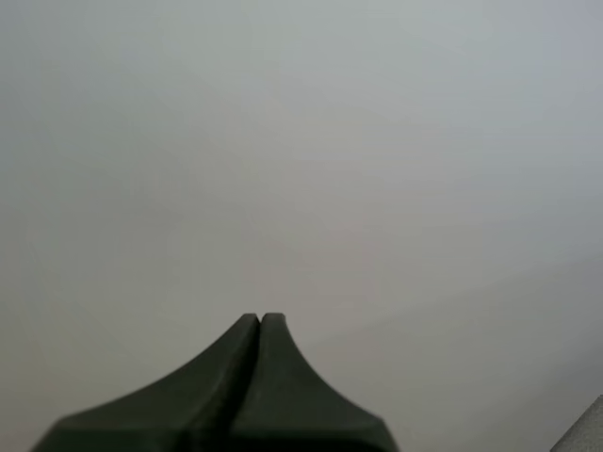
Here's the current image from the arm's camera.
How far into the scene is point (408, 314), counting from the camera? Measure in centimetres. 33.7
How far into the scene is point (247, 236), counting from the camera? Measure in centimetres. 29.8
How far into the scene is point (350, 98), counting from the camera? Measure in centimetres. 25.3
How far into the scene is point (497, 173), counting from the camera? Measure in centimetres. 28.0
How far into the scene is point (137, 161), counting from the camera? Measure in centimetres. 26.6
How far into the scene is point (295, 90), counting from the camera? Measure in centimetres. 24.7
